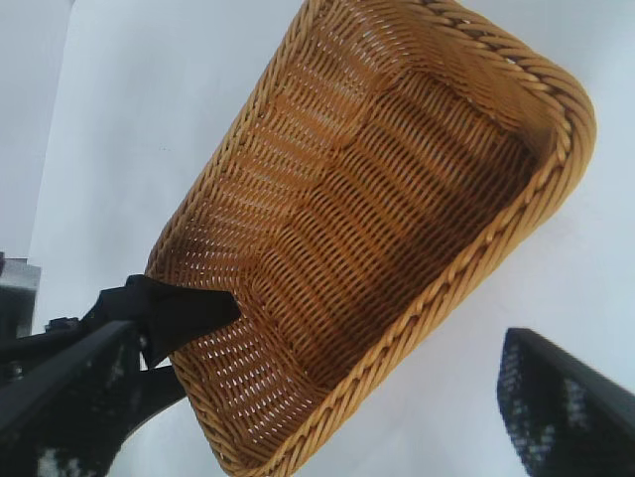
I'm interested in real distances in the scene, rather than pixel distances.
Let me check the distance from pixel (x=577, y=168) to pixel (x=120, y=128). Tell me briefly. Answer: The estimated distance from pixel (x=120, y=128) to pixel (x=577, y=168) is 489 millimetres.
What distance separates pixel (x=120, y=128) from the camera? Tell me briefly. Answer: The depth of pixel (x=120, y=128) is 566 millimetres.
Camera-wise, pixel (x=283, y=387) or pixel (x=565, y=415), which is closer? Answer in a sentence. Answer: Between pixel (x=283, y=387) and pixel (x=565, y=415), the one that comes first in depth is pixel (x=565, y=415).
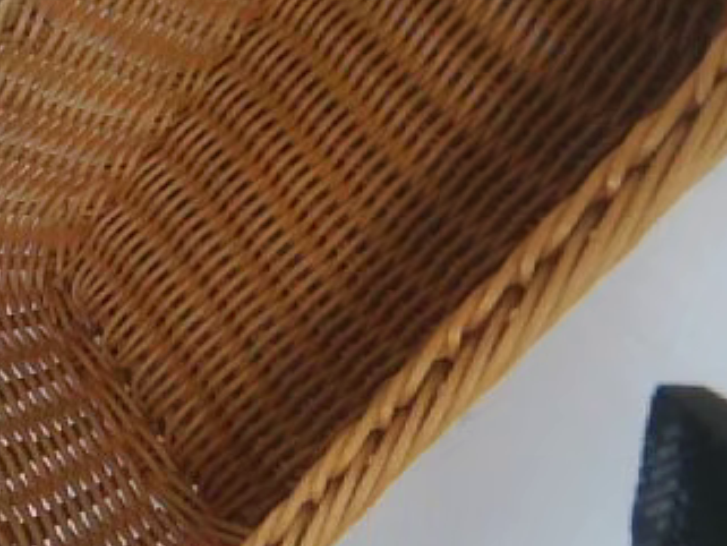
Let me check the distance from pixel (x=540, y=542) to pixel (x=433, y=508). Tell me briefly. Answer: The estimated distance from pixel (x=433, y=508) to pixel (x=540, y=542) is 31 millimetres.
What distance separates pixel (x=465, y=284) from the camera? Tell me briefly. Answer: The depth of pixel (x=465, y=284) is 332 millimetres.
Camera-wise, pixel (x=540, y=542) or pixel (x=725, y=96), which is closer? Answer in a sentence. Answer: Between pixel (x=540, y=542) and pixel (x=725, y=96), the one that comes first in depth is pixel (x=725, y=96).
